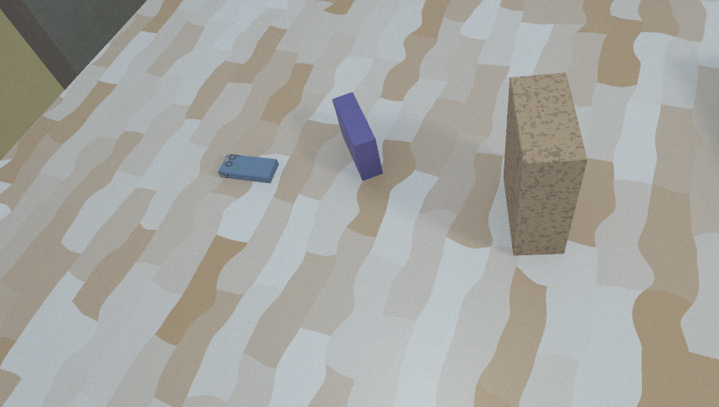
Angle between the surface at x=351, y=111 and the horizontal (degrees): 0
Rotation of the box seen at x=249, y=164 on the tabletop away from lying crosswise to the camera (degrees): 16
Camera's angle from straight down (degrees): 37
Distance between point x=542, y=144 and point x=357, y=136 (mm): 162
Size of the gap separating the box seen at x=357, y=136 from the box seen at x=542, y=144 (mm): 101
